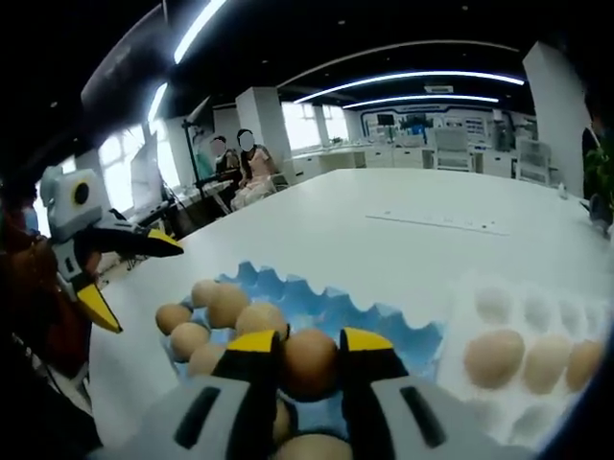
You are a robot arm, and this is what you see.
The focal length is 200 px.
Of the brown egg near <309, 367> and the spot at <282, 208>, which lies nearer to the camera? The brown egg near <309, 367>, it seems.
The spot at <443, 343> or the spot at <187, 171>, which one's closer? Closer: the spot at <443, 343>
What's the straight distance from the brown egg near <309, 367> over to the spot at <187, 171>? Roughly 483.1 centimetres in a straight line.
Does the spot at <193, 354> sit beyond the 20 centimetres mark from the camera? No
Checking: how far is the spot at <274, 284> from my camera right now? About 21.5 centimetres from the camera.
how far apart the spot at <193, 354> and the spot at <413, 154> Straight line: 260.7 centimetres.
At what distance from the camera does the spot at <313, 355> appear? Its depth is about 9.5 centimetres.
